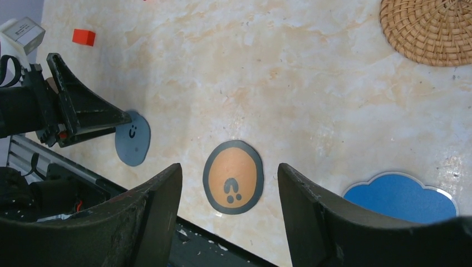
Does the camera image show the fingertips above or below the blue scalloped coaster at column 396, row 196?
above

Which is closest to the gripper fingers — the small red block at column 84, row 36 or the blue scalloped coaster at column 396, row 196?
the blue scalloped coaster

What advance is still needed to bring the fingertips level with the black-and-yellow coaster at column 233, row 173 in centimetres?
about 7.2 cm

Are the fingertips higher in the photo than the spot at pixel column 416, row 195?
yes

